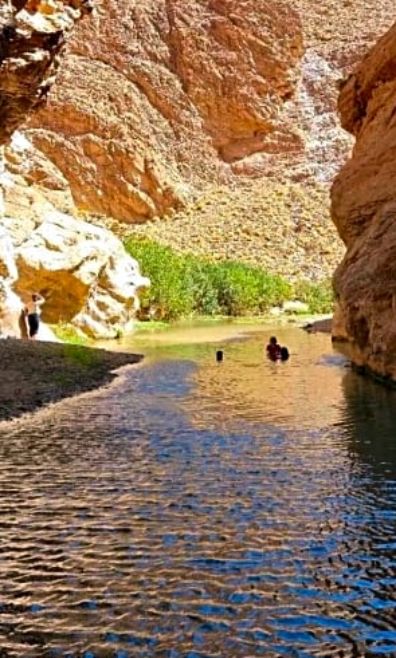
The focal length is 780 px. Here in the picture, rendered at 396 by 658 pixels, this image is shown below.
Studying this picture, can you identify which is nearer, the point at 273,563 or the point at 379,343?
the point at 273,563

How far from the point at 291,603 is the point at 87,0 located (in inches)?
931

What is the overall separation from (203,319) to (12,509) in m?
44.4

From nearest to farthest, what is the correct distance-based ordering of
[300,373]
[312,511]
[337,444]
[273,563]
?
1. [273,563]
2. [312,511]
3. [337,444]
4. [300,373]

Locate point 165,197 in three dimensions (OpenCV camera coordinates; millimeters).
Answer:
(-3286, -13377, 78301)

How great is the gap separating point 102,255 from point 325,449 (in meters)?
30.6

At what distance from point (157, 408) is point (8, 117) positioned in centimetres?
1411

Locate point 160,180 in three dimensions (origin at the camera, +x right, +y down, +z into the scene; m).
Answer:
(-3.84, -15.14, 78.11)

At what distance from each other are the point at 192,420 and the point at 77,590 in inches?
330

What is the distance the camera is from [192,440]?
13.2 metres

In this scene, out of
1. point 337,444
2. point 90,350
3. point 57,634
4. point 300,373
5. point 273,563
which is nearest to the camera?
point 57,634

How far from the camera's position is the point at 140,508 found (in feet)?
30.0

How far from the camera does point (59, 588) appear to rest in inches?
272

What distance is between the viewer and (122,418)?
50.8ft

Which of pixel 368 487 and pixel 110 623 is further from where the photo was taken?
pixel 368 487

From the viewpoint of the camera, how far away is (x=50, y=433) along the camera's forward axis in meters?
13.9

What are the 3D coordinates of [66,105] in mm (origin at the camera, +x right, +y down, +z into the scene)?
(-13381, -22672, 77020)

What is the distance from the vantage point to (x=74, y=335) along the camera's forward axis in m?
37.9

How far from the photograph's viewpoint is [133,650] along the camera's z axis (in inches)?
230

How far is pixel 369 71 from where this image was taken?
27146mm

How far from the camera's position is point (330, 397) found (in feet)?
57.6

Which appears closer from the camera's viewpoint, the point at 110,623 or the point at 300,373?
the point at 110,623

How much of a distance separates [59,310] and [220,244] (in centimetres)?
3743
